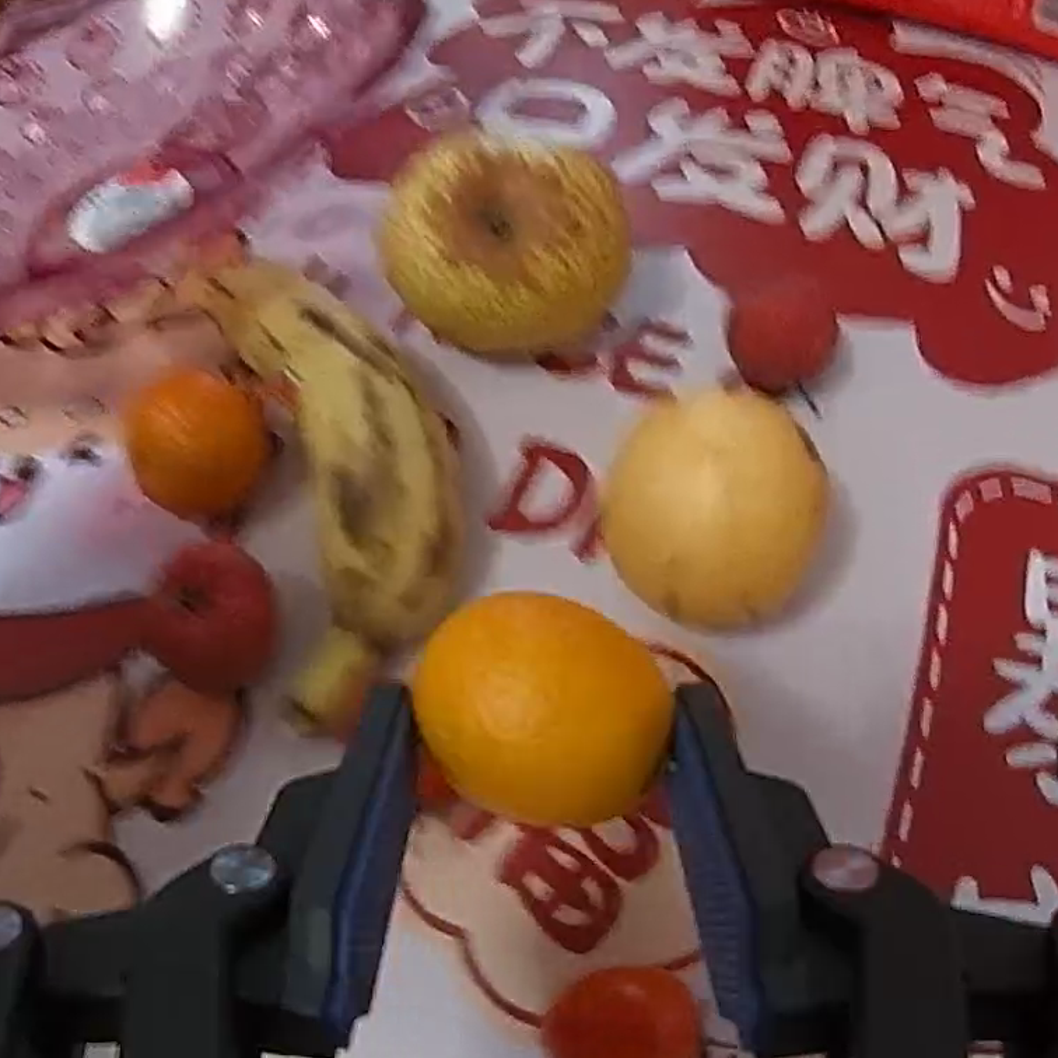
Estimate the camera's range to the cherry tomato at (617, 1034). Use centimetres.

13.0 centimetres

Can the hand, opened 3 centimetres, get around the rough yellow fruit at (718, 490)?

No

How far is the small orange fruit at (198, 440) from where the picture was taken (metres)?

0.202 metres

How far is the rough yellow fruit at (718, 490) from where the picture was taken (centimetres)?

17.1 centimetres

